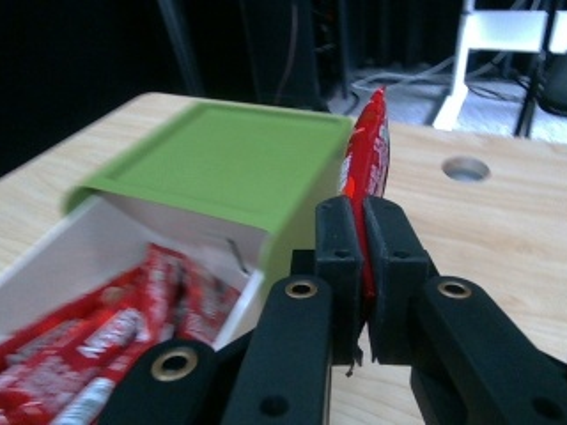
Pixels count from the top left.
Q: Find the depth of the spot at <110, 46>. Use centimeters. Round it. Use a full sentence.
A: In camera coordinates, the spot at <110, 46> has a depth of 135 centimeters.
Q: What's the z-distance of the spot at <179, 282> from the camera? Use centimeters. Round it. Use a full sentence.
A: The camera is separated from the spot at <179, 282> by 25 centimeters.
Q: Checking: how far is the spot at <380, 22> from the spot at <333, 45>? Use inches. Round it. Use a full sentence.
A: The actual distance between the spot at <380, 22> and the spot at <333, 45> is close to 16 inches.
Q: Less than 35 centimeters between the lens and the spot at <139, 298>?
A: yes
